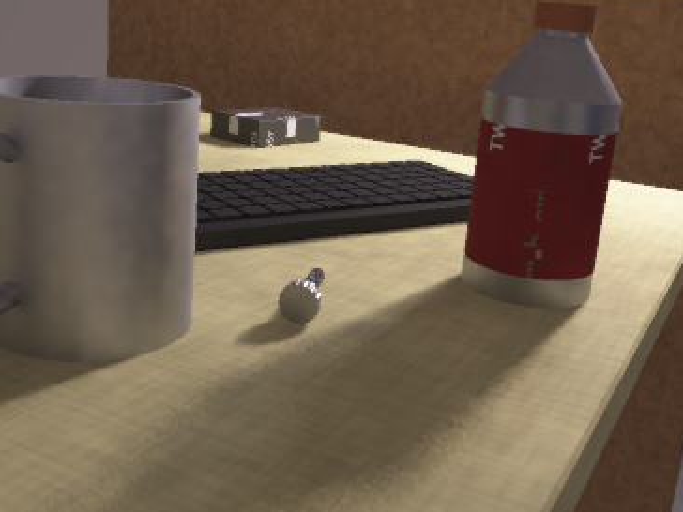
Please report the distance between the lens and the box at x=265, y=126. In cm, please.
=> It's 79.0 cm away.
How far is the bottle at x=543, y=167 to the mug at x=74, y=216, in cm?
=> Close to 22.3 cm.
How far into the scene is the bolt at x=303, y=299, counting from the camera, in cm?
=> Roughly 38.0 cm from the viewpoint.
distance from camera to the bottle at x=543, y=167, in cm?
=> Estimated at 41.2 cm.
Quick one: depth of the point at x=30, y=94, in cm?
=> Depth: 36.5 cm.
What's the z-distance of the mug at x=74, y=216 from the camera, in cm?
=> Roughly 31.1 cm.
